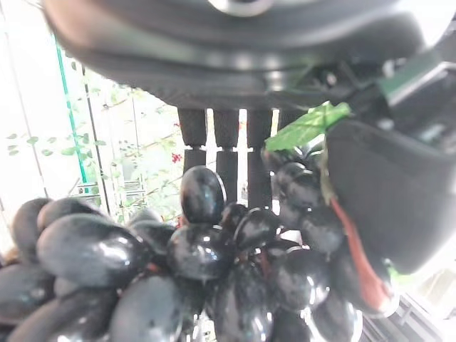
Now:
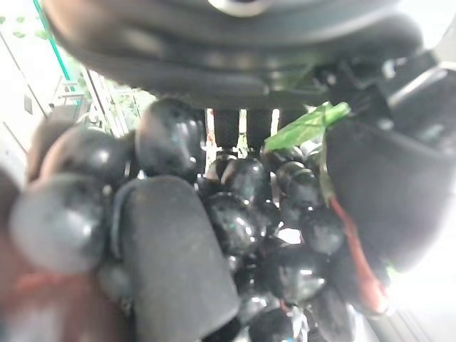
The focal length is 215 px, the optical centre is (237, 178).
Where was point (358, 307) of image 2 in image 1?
on the gripper
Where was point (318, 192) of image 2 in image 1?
moved
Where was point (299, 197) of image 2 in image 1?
moved
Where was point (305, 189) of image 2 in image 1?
moved
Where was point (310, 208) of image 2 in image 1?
moved
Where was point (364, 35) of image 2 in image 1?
on the gripper
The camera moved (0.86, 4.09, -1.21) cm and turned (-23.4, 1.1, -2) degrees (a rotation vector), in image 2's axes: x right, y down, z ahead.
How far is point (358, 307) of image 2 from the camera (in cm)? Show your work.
Same point in image 1: it moves with the camera, so can't triangulate
Estimated depth ~ 7.0 cm
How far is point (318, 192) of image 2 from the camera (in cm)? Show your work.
Same point in image 1: it moved, so can't triangulate
Estimated depth ~ 8.2 cm
